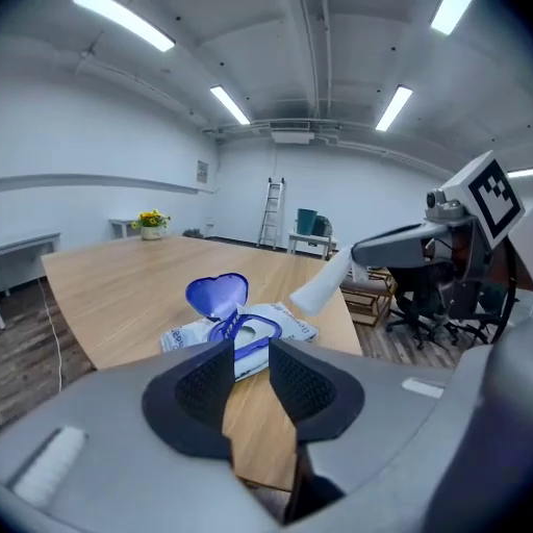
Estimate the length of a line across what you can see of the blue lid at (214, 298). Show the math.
Physical size ≈ 9.6 cm
Edges: (190, 303), (247, 292)
Apparent size = √((247 - 190)² + (303 - 292)²) = 58 px
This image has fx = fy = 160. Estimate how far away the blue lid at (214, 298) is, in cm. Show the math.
Depth = focal length × physical size / apparent size = 160 × 9.6 / 58 = 26.5 cm
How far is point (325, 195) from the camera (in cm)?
338.5
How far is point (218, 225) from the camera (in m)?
4.578
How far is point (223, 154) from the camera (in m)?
4.065
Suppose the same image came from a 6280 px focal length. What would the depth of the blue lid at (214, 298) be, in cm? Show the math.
Depth = focal length × physical size / apparent size = 6280 × 9.6 / 58 = 1039.4 cm
